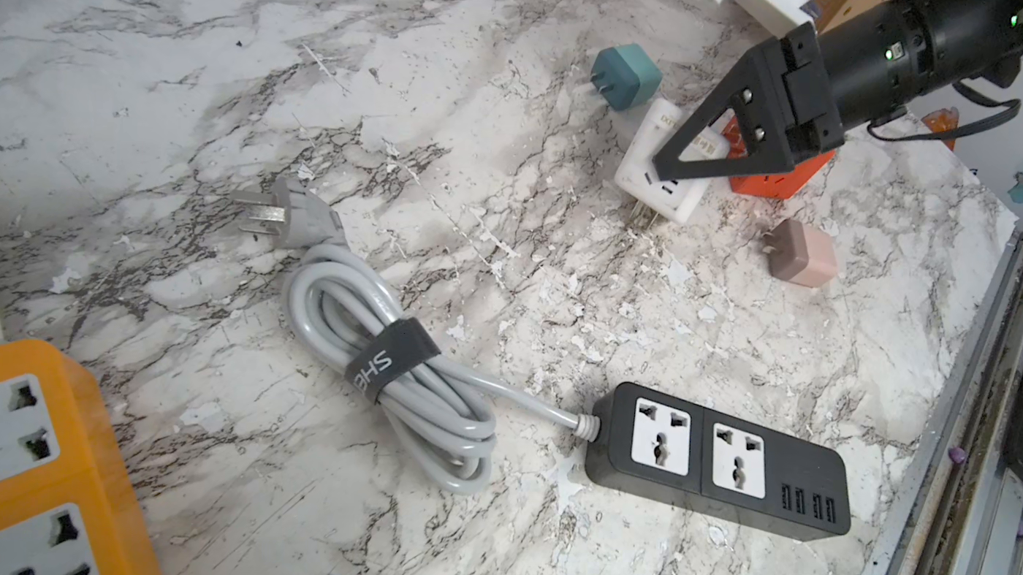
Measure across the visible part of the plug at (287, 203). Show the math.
True size ≈ 3.5 cm
Edge pixels: (286, 178), (290, 248)
Size in pixels = √((290 − 286)² + (248 − 178)²) = 70 px
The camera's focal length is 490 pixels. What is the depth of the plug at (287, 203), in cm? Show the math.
Depth = focal length × true size ÷ size in pixels = 490 × 3.5 ÷ 70 = 24.5 cm
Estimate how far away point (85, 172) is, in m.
0.251
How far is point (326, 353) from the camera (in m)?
0.234
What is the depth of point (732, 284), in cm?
37.8
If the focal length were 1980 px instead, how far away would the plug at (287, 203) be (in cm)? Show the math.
Depth = focal length × true size ÷ size in pixels = 1980 × 3.5 ÷ 70 = 99.0 cm
